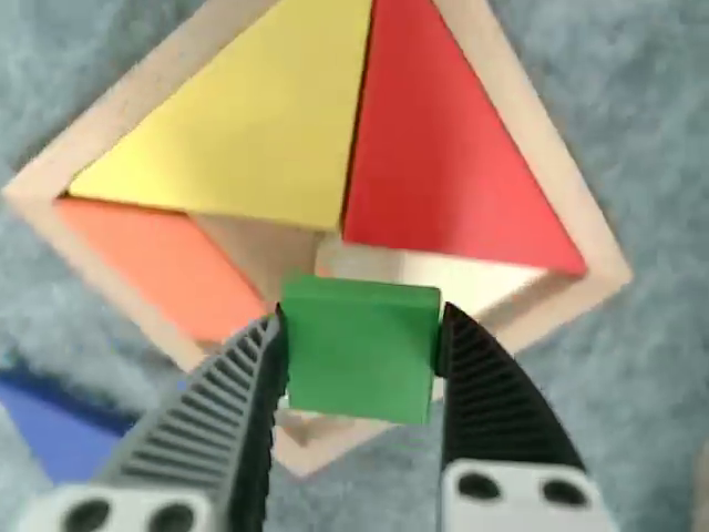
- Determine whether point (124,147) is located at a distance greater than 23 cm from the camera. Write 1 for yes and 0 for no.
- 0
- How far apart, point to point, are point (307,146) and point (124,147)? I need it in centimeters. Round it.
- ~4 cm
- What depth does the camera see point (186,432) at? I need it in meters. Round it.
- ~0.09 m
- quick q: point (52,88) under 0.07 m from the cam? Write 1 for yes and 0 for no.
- 0
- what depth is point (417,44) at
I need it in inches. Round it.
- ~4 in
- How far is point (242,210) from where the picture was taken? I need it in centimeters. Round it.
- ~13 cm
